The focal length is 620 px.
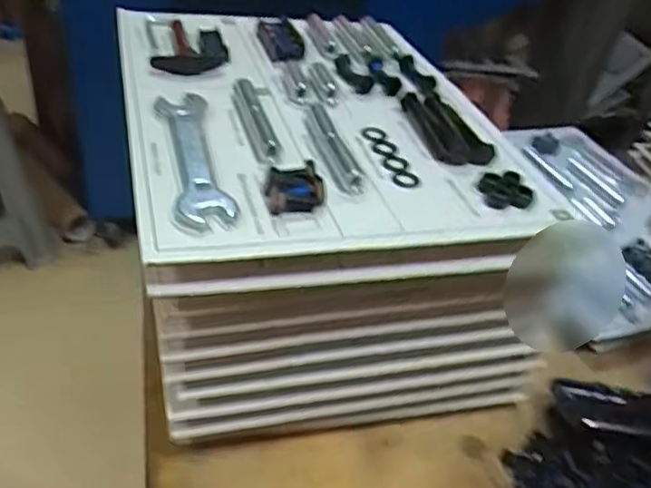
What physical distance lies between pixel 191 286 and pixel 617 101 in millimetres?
2503

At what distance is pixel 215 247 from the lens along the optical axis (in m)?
0.331

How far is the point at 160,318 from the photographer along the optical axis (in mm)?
338

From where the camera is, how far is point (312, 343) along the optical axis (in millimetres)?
396

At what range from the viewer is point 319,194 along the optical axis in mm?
368

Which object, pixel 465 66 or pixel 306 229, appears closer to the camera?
pixel 306 229

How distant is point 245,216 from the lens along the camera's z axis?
14.09 inches

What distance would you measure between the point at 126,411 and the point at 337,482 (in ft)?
4.273

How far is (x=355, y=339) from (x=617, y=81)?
2255mm

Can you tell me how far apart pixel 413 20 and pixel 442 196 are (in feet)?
2.304

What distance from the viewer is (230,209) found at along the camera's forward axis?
13.94 inches

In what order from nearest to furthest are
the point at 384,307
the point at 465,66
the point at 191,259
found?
the point at 191,259 → the point at 384,307 → the point at 465,66

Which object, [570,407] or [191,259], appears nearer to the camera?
[191,259]

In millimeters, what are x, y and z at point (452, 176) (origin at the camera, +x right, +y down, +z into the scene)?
(89, -47, 433)

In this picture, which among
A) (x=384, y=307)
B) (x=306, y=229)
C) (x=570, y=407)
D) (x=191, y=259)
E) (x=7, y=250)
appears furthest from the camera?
(x=7, y=250)

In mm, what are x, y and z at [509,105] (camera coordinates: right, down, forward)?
(594, -447, 2016)

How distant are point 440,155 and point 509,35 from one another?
1.774 m

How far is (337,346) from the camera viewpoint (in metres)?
0.404

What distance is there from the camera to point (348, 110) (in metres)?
0.513

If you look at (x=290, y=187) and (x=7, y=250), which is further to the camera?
(x=7, y=250)

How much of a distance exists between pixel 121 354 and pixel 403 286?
1356 mm

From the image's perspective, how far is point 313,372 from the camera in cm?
41.0

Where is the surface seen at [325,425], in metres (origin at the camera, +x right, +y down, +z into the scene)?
(0.000, 0.132, 0.451)
